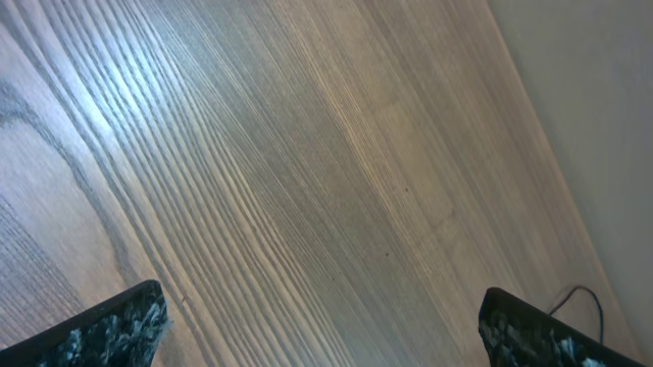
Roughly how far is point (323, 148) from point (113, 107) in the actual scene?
Roughly 18.9 cm.
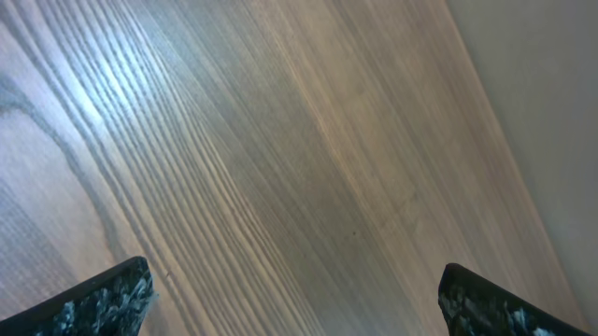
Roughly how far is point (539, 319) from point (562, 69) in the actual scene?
Roughly 58.4 cm.
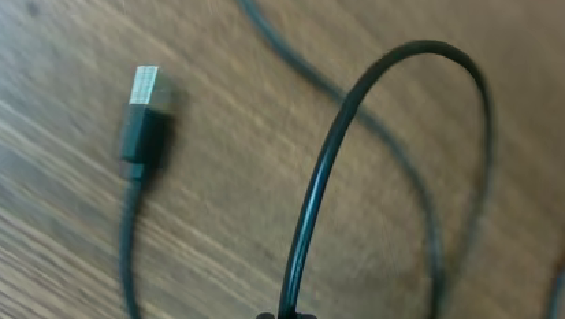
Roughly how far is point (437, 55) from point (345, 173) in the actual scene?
Roughly 6.7 cm.
